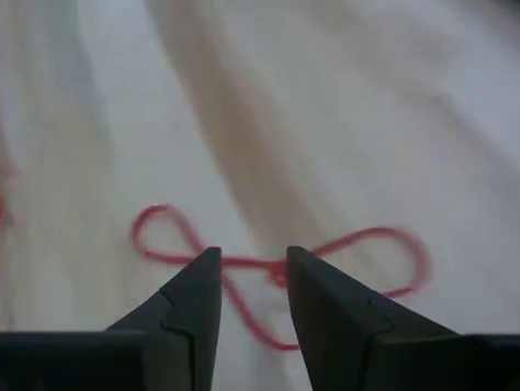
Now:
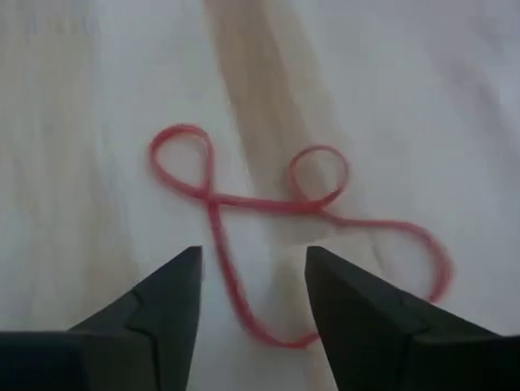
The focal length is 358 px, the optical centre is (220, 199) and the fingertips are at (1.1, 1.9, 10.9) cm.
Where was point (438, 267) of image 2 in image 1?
[416, 260]
